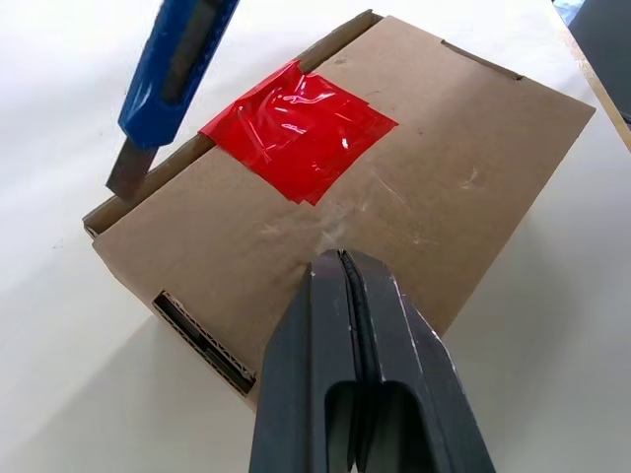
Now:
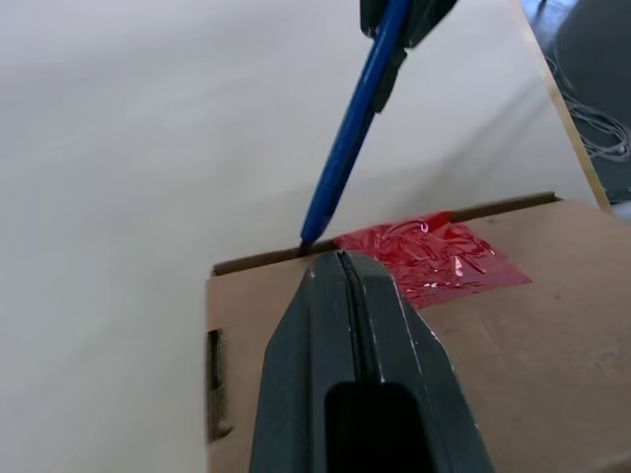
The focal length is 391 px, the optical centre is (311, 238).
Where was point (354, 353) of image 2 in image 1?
on the gripper
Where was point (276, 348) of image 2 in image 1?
on the gripper
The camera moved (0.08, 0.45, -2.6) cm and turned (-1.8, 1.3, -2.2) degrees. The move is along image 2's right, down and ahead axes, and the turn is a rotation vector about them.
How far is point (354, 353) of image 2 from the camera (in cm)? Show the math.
Same point in image 1: it moves with the camera, so can't triangulate
Estimated depth: about 6.1 cm
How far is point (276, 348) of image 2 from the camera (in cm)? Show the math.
Same point in image 1: it moves with the camera, so can't triangulate
Estimated depth: about 6.5 cm
